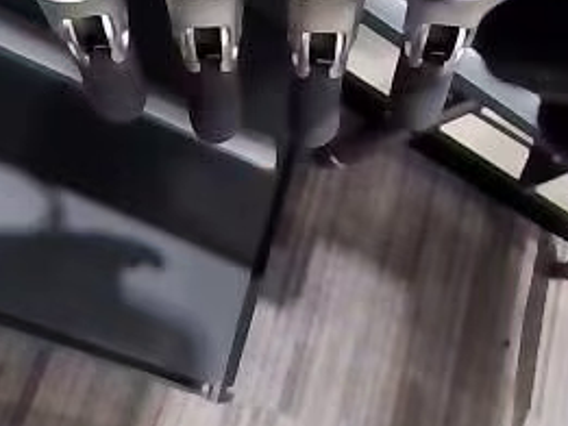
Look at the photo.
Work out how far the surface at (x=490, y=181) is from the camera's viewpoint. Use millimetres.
About 879 mm.
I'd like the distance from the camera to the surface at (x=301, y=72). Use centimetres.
About 16.0 cm.
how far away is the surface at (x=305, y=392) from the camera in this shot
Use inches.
About 27.0 in.
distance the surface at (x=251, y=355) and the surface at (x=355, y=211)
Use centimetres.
About 21.8 cm.
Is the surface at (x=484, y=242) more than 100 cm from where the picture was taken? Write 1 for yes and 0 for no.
0
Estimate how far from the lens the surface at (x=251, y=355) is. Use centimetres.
About 66.6 cm.
